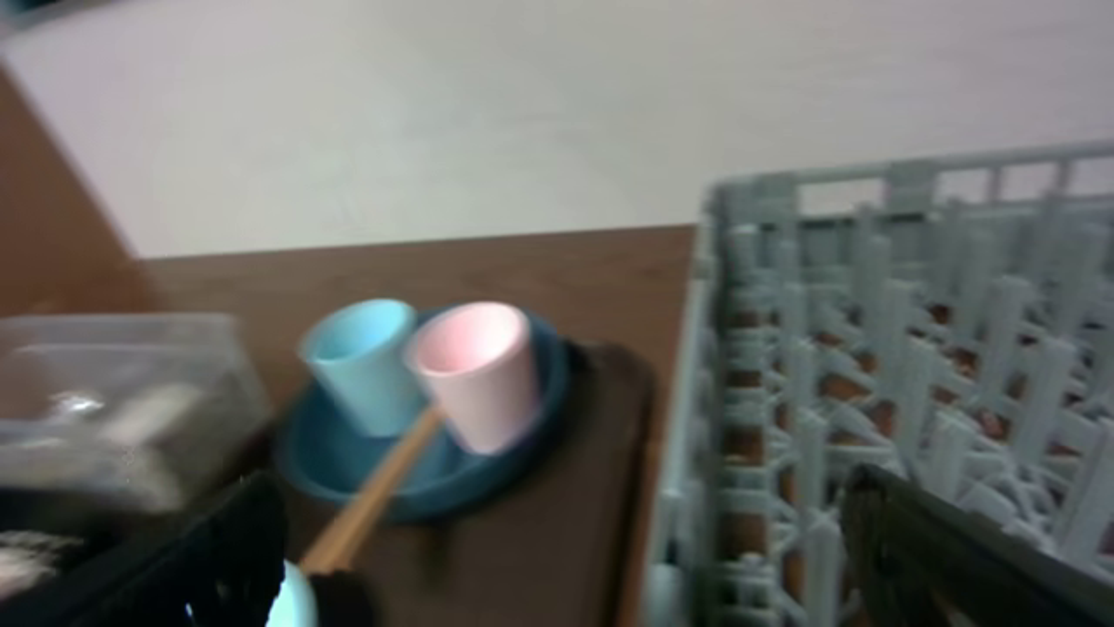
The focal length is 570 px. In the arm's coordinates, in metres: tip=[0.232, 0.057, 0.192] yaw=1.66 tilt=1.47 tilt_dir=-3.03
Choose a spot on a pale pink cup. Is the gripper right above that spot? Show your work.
Pale pink cup: pixel (465, 373)
Going straight down, the gripper lands: below the picture
Error right in the picture ≈ -0.078 m
Error up in the picture ≈ 0.201 m
Picture right, in the arm's axes = (cos(yaw), sin(yaw)) = (cos(1.66), sin(1.66)) = (-0.089, 0.996)
Picture up, in the arm's axes = (-sin(yaw), cos(yaw)) = (-0.996, -0.089)
Move = error right * picture right + error up * picture up = -0.078 * (-0.089, 0.996) + 0.201 * (-0.996, -0.089) = (-0.193, -0.096) m
New position = tip + move = (0.232, 0.057) + (-0.193, -0.096) = (0.039, -0.039) m
Length of the move = sqrt((-0.193)^2 + (-0.096)^2) = 0.216 m
Lined up (within 0.02 m)? 0.216 >= 0.02, so no
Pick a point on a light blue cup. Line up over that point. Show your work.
Light blue cup: pixel (366, 357)
Going straight down, the gripper lands: below the picture
Error right in the picture ≈ -0.151 m
Error up in the picture ≈ 0.239 m
Picture right, in the arm's axes = (cos(yaw), sin(yaw)) = (cos(1.66), sin(1.66)) = (-0.089, 0.996)
Picture up, in the arm's axes = (-sin(yaw), cos(yaw)) = (-0.996, -0.089)
Move = error right * picture right + error up * picture up = -0.151 * (-0.089, 0.996) + 0.239 * (-0.996, -0.089) = (-0.225, -0.172) m
New position = tip + move = (0.232, 0.057) + (-0.225, -0.172) = (0.007, -0.115) m
Length of the move = sqrt((-0.225)^2 + (-0.172)^2) = 0.283 m
Lined up before the move (within 0.02 m)? 0.283 >= 0.02, so no
